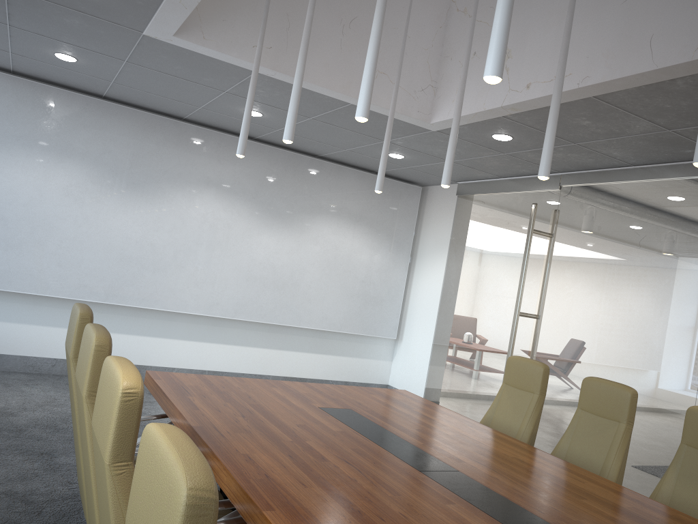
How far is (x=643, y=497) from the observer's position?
10.9 feet

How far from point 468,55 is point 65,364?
606 centimetres

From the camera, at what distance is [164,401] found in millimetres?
3794

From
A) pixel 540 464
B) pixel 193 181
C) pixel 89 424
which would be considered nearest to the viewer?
pixel 89 424

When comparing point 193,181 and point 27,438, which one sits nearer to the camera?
point 27,438

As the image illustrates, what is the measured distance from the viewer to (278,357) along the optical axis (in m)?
8.95

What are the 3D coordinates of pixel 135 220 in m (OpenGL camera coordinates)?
(-2.72, 0.53, -7.68)

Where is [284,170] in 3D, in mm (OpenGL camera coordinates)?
(-916, 1304, -8596)

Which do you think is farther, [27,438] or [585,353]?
[585,353]

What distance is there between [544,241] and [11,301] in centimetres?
650

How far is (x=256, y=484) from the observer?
99.4 inches

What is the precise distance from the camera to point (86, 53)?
5.81 m

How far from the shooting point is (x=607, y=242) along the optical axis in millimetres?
6623

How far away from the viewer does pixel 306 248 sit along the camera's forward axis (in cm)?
883

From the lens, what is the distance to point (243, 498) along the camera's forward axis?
244cm

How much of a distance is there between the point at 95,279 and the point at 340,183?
366cm

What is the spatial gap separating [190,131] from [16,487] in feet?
16.4

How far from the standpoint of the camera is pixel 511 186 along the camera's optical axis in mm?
8052

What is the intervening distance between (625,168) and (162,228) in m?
5.60

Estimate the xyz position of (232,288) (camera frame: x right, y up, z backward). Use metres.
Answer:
(-1.60, -0.36, -8.34)

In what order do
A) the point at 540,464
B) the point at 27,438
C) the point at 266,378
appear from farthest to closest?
1. the point at 266,378
2. the point at 27,438
3. the point at 540,464

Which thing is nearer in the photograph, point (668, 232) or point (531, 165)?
point (668, 232)

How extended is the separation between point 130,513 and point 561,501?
2.32 m
